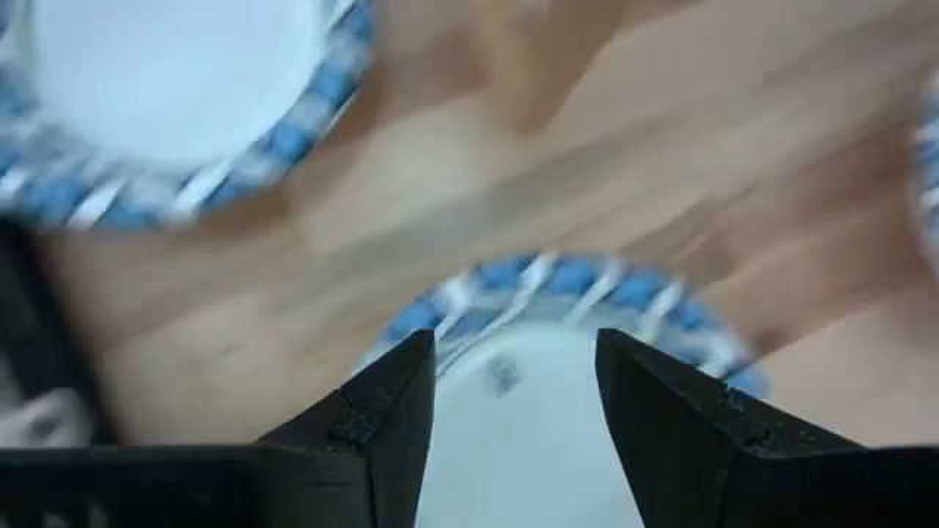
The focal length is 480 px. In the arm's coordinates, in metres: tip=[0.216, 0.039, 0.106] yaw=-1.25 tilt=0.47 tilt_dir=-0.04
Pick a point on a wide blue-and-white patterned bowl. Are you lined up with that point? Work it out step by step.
Wide blue-and-white patterned bowl: pixel (77, 188)
Where the gripper would land: (454, 332)
Offset right in the image ≈ -0.143 m
Offset up in the image ≈ 0.054 m
Image right, in the arm's axes = (cos(yaw), sin(yaw)) = (cos(-1.25), sin(-1.25)) = (0.315, -0.949)
Image up, in the arm's axes = (-sin(yaw), cos(yaw)) = (0.949, 0.315)
Move = offset right * image right + offset up * image up = -0.143 * (0.315, -0.949) + 0.054 * (0.949, 0.315) = (0.006, 0.153) m
Target = tip + move = (0.216, 0.039) + (0.006, 0.153) = (0.222, 0.192) m
Distance to move = sqrt(0.006^2 + 0.153^2) = 0.153 m
Lined up (within 0.02 m)? 0.153 >= 0.02, so no
